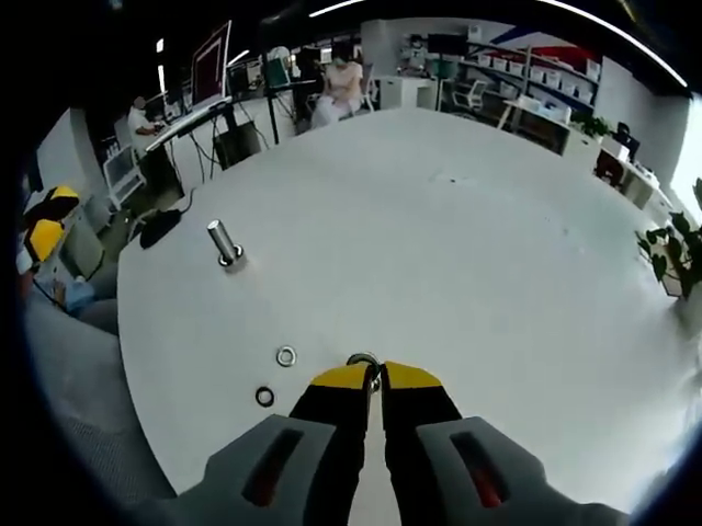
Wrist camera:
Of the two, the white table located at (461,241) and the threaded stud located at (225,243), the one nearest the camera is the threaded stud.
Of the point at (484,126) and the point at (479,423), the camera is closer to the point at (479,423).
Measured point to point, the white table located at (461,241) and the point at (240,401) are 30 cm apart.
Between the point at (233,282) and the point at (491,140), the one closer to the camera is the point at (233,282).
